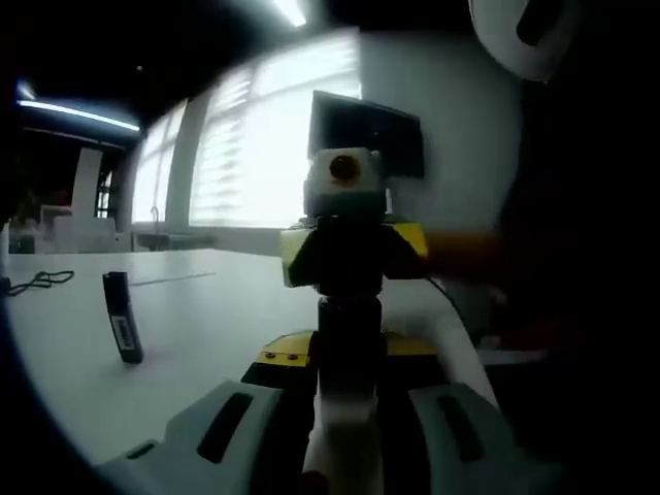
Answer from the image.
The white table at (196, 309) lies at a distance from point (276, 138) of about 5 ft.
The front-to-back separation from the white table at (196, 309) back to the dark monitor at (366, 129) is 2 ft.
The depth of point (260, 116) is 5 ft.
A string stretched from the cosmetic bottle at (349, 413) to the dark monitor at (366, 129) would measure 4 ft.
Point (194, 104) sits 7 ft from the camera.
